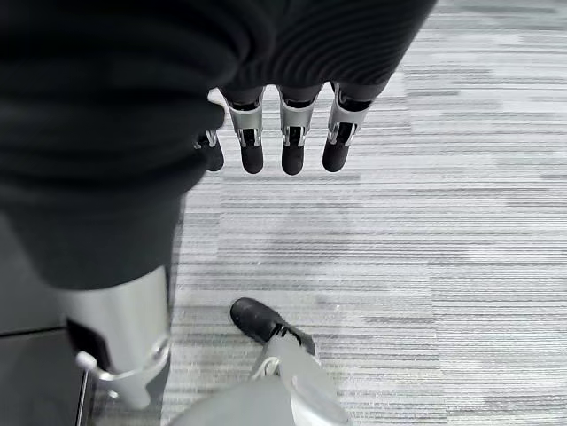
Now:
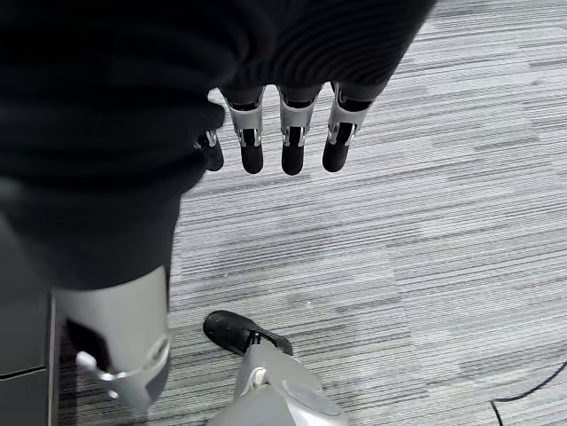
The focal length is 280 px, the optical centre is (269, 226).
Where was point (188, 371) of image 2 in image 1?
[210, 350]
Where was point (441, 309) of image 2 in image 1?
[475, 338]
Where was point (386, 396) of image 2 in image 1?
[403, 414]
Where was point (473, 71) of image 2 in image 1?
[551, 93]
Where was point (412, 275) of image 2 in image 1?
[451, 298]
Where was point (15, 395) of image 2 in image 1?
[61, 349]
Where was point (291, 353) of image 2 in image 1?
[313, 353]
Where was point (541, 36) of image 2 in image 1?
out of view
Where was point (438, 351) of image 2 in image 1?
[465, 380]
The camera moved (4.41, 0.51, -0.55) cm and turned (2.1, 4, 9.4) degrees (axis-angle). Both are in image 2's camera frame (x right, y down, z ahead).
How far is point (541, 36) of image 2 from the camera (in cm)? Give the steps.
In image 1: out of view, so can't triangulate
Estimated depth ≈ 77.5 cm
